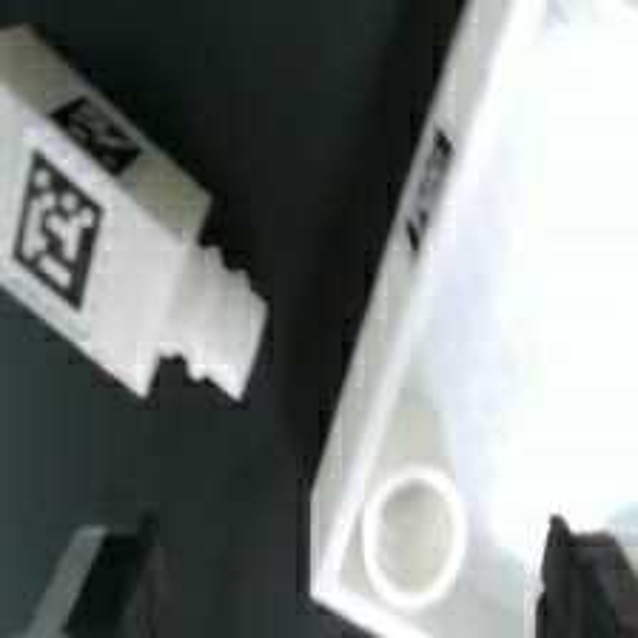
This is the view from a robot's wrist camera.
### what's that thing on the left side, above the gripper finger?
white block with a threaded end and black-and-white markers

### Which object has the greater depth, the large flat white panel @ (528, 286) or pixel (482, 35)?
That's the large flat white panel @ (528, 286).

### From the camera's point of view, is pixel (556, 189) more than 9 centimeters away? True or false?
true

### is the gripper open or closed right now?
It's open, with the fingers wide apart.

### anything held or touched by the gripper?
No, nothing is between the fingers and it doesn't appear to be touching anything.

